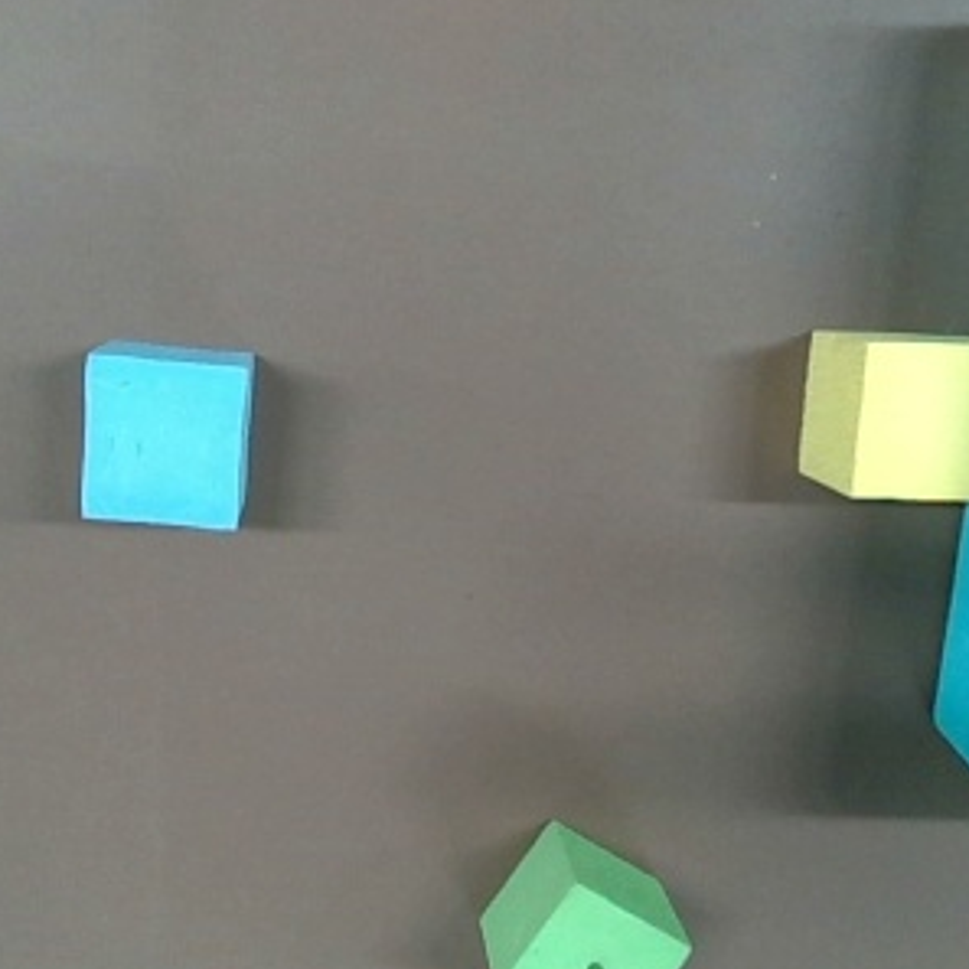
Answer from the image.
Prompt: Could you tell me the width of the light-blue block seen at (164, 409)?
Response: 2.4 inches

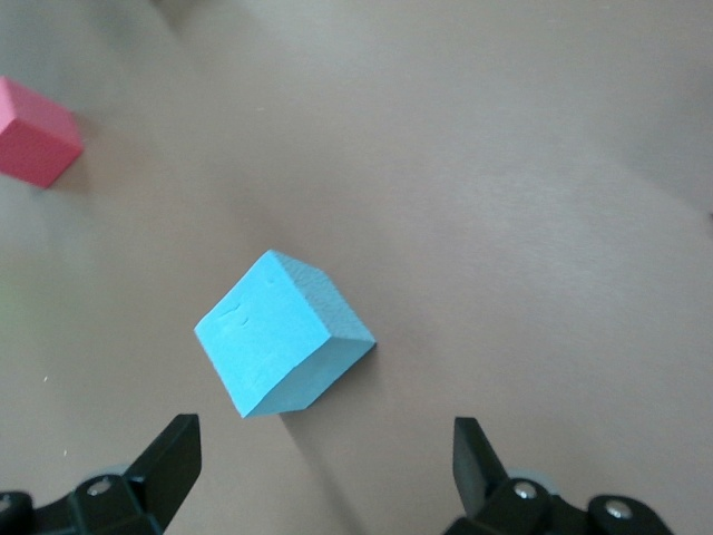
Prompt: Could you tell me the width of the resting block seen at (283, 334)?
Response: 3.3 inches

